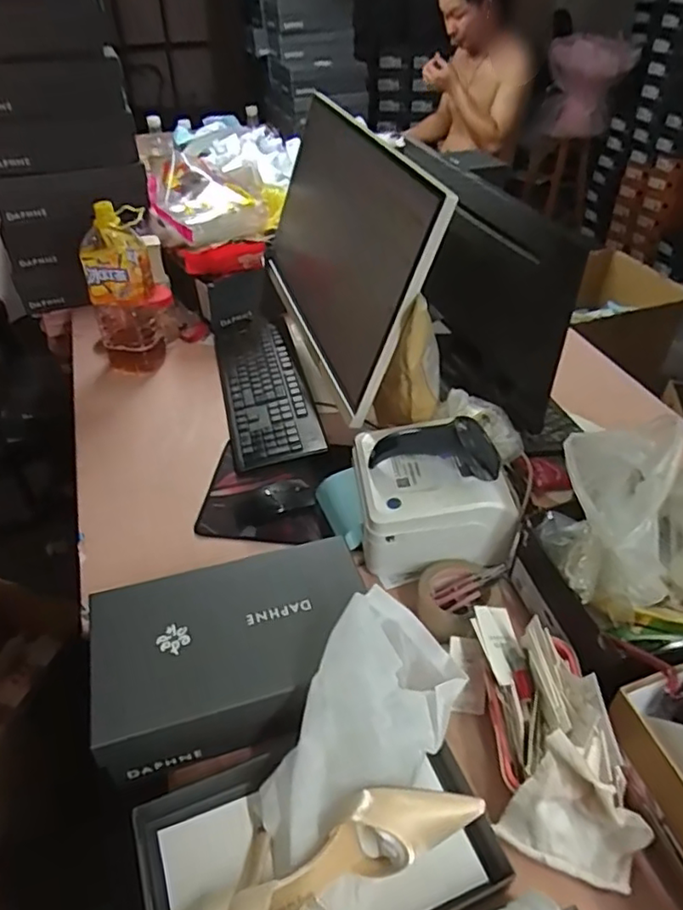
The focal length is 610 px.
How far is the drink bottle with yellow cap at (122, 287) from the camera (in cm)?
111.1
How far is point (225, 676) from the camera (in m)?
0.626
